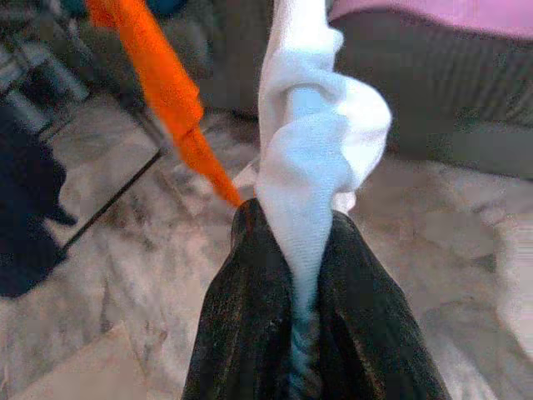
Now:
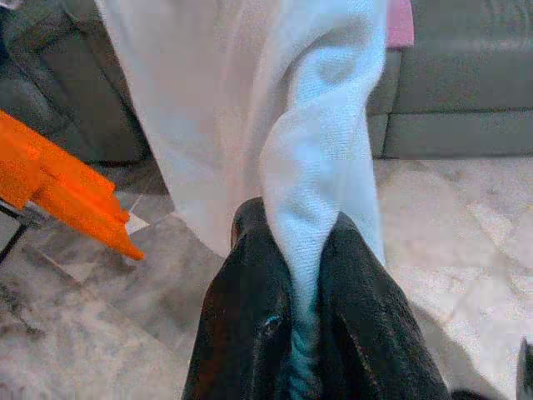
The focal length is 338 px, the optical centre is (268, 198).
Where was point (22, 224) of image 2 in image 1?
[160, 151]
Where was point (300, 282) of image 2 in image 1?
moved
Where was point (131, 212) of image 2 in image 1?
[249, 164]
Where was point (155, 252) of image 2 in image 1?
hidden
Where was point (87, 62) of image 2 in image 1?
[252, 14]
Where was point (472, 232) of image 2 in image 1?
out of view
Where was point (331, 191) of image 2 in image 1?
moved
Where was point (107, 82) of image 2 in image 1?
[263, 38]
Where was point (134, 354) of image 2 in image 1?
hidden
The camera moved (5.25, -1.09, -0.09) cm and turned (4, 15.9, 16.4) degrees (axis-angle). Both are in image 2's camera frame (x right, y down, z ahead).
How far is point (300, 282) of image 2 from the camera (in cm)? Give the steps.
Same point in image 1: it moved, so can't triangulate
Depth by eye: about 6.4 cm
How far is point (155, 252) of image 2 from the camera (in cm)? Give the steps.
Same point in image 1: hidden, so can't triangulate
Depth by eye: about 94.2 cm
